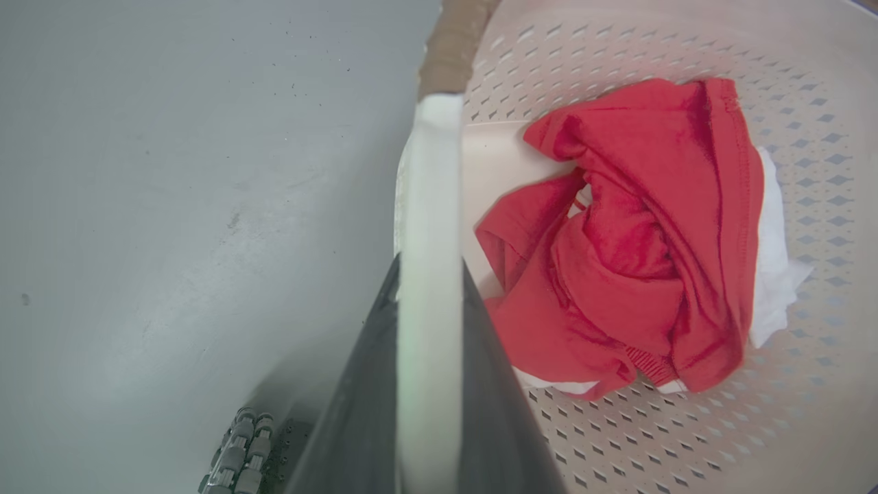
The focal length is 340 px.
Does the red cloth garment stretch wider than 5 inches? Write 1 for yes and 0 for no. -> 1
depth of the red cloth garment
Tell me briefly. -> Estimated at 8.1 inches.
